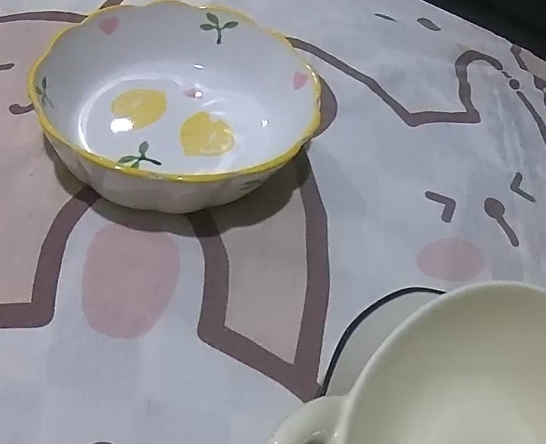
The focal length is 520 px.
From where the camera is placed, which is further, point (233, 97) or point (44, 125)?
point (233, 97)

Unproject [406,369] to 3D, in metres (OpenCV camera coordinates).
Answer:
(0.050, 0.054, 0.182)

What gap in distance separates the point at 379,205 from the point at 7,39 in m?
0.274

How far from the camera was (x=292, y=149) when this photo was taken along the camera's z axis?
9.50 inches

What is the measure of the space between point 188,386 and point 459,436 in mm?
118

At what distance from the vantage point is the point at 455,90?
0.409 m

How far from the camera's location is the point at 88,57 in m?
0.274

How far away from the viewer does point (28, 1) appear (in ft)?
1.129

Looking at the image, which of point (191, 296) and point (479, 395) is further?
point (191, 296)

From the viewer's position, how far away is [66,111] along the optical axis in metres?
0.260

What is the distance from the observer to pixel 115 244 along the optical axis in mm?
235

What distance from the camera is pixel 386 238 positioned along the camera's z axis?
282mm

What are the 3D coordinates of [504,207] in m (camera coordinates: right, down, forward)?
(0.157, -0.016, 0.334)

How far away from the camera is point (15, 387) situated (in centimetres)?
18.4

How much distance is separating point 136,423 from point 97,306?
0.055m

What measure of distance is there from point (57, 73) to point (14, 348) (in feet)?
0.475

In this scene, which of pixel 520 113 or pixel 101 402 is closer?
pixel 101 402

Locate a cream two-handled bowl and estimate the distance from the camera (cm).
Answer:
(503,410), 20.3 cm
